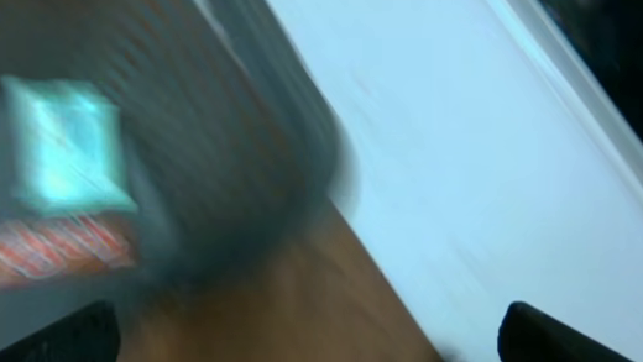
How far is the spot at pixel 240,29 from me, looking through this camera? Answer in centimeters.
30.5 centimeters
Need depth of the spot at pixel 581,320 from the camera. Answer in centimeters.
48.6 centimeters
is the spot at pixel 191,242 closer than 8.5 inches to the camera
no
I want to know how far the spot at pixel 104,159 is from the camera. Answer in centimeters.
41.3 centimeters
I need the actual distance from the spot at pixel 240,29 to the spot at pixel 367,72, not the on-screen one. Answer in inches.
10.5 inches
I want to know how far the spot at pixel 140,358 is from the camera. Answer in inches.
15.7 inches
